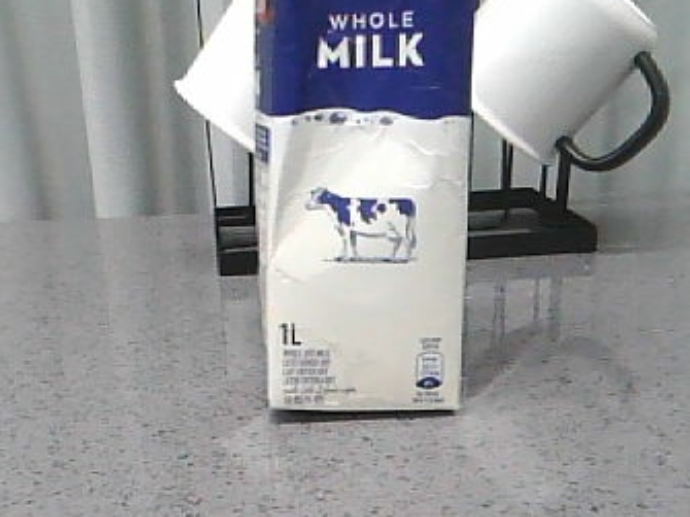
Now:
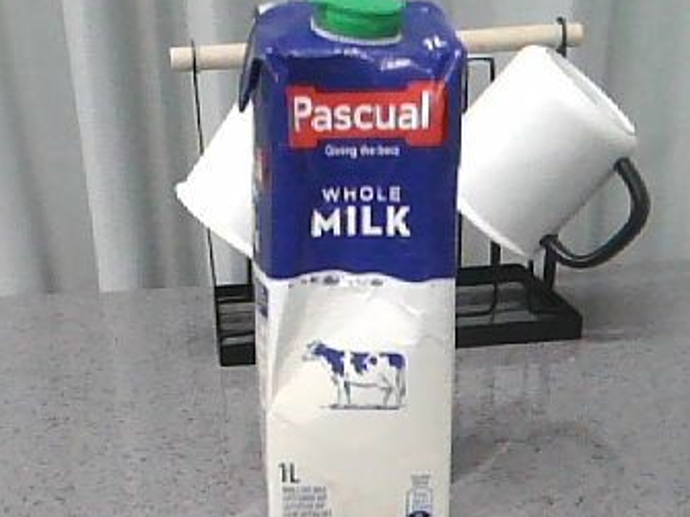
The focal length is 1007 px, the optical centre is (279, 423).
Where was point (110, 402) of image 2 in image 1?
[104, 307]
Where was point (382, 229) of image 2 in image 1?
[392, 60]
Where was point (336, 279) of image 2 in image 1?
[343, 117]
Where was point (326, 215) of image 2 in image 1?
[333, 44]
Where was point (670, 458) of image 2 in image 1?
out of view
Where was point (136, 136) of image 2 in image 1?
[135, 56]
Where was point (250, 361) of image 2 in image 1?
[252, 270]
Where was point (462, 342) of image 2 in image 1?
[473, 249]
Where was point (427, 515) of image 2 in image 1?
[437, 383]
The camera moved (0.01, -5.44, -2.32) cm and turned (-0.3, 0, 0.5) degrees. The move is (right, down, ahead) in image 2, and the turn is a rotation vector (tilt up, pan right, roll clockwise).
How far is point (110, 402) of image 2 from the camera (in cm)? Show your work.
Match in image 1: (104, 307)
Lens distortion: small
Without the rotation = (104, 307) rotated by (0.3, 0, -0.5) degrees = (103, 303)
Disparity in y = 303 − 402 = -99 px
Pixels from centre = 303 − 423 = -120 px
Depth = (focal length × move down − pixels from centre × move ahead) ÷ disparity = (1007 × (-5.44) − (-120) × (-2.32)) ÷ (-99) = (-5478.08 − 278.4) ÷ (-99) = -5756.48 ÷ (-99) = 58.1 cm
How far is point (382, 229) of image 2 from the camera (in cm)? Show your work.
Match in image 1: (392, 60)
Lens distortion: small
Without the rotation = (392, 60) rotated by (0.3, 0, -0.5) degrees = (389, 53)
Disparity in y = 53 − 229 = -176 px
Pixels from centre = 53 − 423 = -370 px
Depth = (focal length × move down − pixels from centre × move ahead) ÷ disparity = (1007 × (-5.44) − (-370) × (-2.32)) ÷ (-176) = (-5478.08 − 858.4) ÷ (-176) = -6336.48 ÷ (-176) = 36.0 cm
